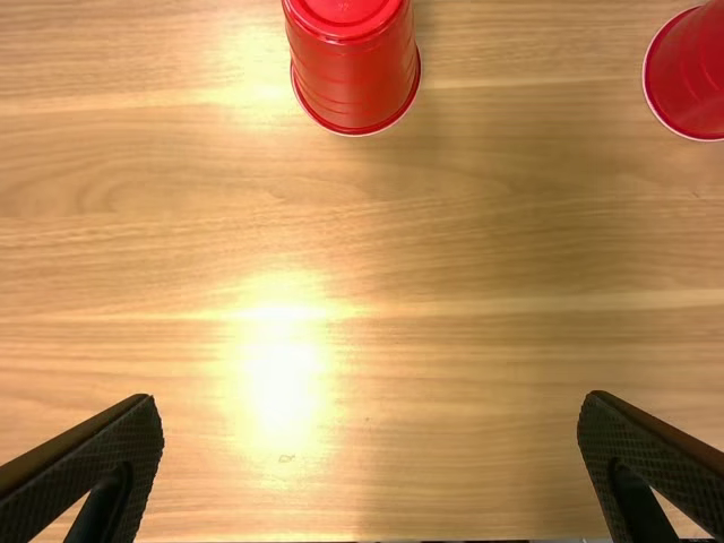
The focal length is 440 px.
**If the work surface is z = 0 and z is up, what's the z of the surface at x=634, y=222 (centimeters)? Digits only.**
0.0

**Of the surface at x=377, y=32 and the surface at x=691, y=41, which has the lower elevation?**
surface at x=691, y=41

